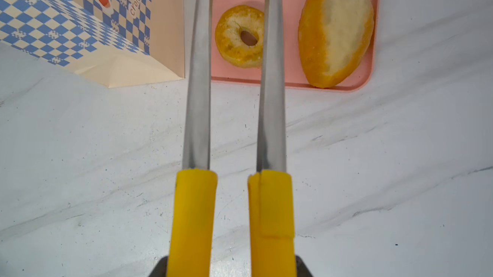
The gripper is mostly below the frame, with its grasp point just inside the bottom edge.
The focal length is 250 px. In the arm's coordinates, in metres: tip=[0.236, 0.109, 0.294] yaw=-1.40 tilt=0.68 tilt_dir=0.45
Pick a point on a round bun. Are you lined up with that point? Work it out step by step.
Round bun: pixel (336, 28)
Spot straight below the gripper: (232, 269)
Gap right in the picture ≈ 0.085 m
Gap up in the picture ≈ 0.205 m
Picture right, in the arm's axes = (cos(yaw), sin(yaw)) = (cos(-1.40), sin(-1.40)) = (0.170, -0.985)
Picture up, in the arm's axes = (-sin(yaw), cos(yaw)) = (0.985, 0.170)
Move = gap right × picture right + gap up × picture up = 0.085 × (0.170, -0.985) + 0.205 × (0.985, 0.170) = (0.216, -0.049) m
Goal = tip + move = (0.236, 0.109) + (0.216, -0.049) = (0.452, 0.060) m
Distance to move = √(0.216² + (-0.049)²) = 0.221 m
Lined up (within 0.02 m)? 0.221 ≥ 0.02, so no
